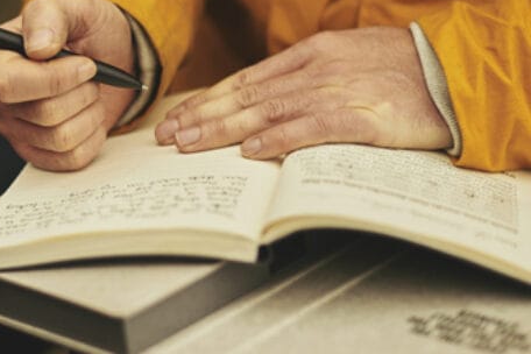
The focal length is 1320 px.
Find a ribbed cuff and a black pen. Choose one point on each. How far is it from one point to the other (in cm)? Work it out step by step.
Ribbed cuff: at (437, 85), depth ≈ 65.7 cm
Black pen: at (2, 37), depth ≈ 65.2 cm
Difference across the image ≈ 21.7 cm
Depth difference = 65.7 - 65.2 = 0.5 cm
Distance = √(difference across the image² + depth difference²) = √(21.7² + 0.5²) = 21.7 cm
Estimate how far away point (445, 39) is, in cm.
65.8
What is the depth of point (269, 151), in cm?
63.7
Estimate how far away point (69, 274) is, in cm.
57.1
